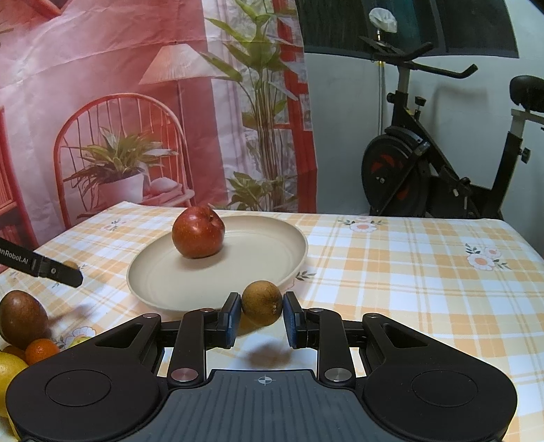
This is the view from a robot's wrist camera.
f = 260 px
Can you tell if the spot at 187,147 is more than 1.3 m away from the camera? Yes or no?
no
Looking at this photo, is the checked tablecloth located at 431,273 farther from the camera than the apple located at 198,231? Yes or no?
no
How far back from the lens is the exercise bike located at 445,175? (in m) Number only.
0.745
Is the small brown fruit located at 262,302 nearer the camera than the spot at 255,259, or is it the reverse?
small brown fruit located at 262,302
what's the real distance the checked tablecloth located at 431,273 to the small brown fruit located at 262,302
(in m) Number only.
0.197
